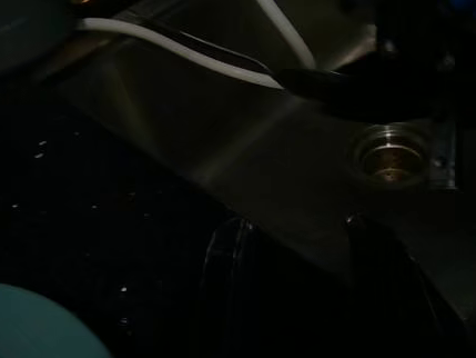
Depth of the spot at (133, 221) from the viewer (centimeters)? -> approximately 20.2 centimetres
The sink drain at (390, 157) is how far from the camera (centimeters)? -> approximately 47.1 centimetres
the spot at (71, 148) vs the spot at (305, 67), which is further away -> the spot at (305, 67)
